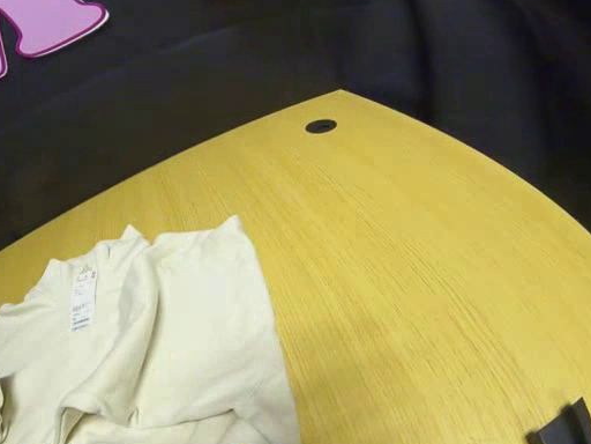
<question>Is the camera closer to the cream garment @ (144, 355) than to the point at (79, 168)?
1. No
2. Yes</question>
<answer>2</answer>
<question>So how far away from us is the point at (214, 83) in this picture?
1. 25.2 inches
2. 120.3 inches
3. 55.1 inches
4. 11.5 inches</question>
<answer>1</answer>
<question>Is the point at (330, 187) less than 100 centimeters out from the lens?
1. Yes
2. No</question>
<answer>1</answer>
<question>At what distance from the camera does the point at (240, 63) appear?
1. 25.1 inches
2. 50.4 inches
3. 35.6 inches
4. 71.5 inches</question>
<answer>1</answer>
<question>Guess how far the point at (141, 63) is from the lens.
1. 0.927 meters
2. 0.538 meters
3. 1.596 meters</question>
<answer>2</answer>
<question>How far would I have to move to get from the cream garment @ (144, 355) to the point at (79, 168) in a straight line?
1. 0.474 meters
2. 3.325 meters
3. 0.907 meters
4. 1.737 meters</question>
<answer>1</answer>
